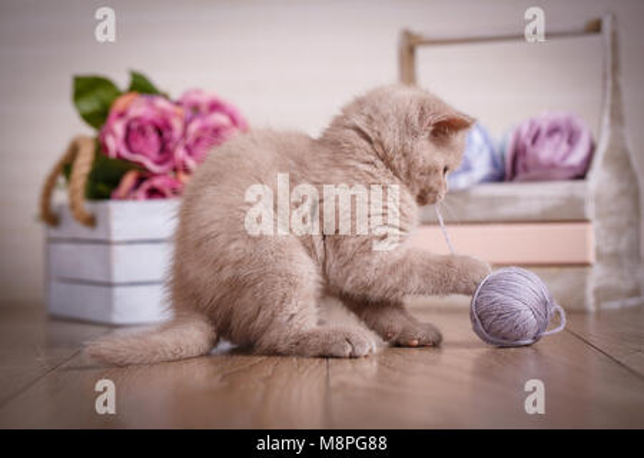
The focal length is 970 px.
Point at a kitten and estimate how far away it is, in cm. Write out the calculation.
Pixel: (311, 264)
Opposite edges: (116, 364), (471, 123)
Size in pixels = √((471 - 116)² + (364 - 123)²) = 429 px
Physical size ≈ 35.8 cm
Distance = focal length × physical size / size in pixels = 970 × 35.8 / 429 = 80.9 cm
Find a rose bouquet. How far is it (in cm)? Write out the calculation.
Pixel: (149, 136)
Opposite edges: (67, 166), (246, 129)
Size in pixels = √((246 - 67)² + (166 - 129)²) = 183 px
Physical size ≈ 20.0 cm
Distance = focal length × physical size / size in pixels = 970 × 20.0 / 183 = 106.0 cm
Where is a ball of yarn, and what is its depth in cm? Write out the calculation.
Pixel: (513, 308)
Opposite edges: (471, 307), (563, 311)
Size in pixels = √((563 - 471)² + (311 - 307)²) = 92 px
Physical size ≈ 7.5 cm
Distance = focal length × physical size / size in pixels = 970 × 7.5 / 92 = 79.1 cm
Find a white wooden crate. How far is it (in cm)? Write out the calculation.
Pixel: (112, 262)
Opposite edges: (49, 311), (178, 203)
Size in pixels = √((178 - 49)² + (311 - 203)²) = 168 px
Physical size ≈ 17.9 cm
Distance = focal length × physical size / size in pixels = 970 × 17.9 / 168 = 103.4 cm
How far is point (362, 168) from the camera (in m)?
0.827
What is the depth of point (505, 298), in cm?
79.0
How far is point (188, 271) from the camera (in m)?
0.819
